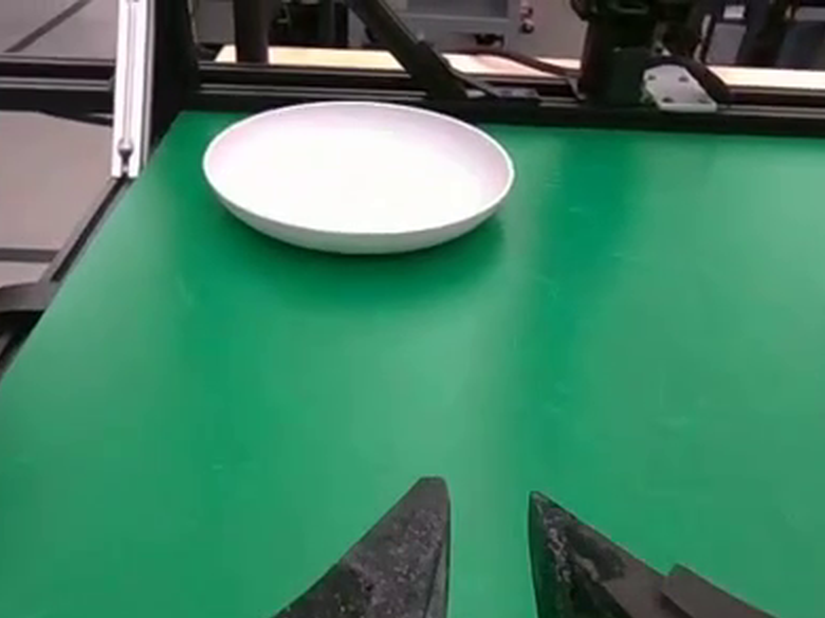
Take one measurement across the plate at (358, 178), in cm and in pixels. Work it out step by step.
Actual size ≈ 18.4 cm
Edge pixels: (208, 177), (512, 177)
Apparent size = 512 − 208 = 304 px
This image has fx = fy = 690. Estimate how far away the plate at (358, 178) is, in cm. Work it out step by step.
Distance = focal length × actual size / apparent size = 690 × 18.4 / 304 = 41.8 cm
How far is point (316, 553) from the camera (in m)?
0.25
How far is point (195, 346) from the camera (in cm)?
32.5
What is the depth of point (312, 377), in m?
0.31
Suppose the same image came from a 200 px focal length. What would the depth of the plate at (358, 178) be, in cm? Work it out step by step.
Distance = focal length × actual size / apparent size = 200 × 18.4 / 304 = 12.1 cm
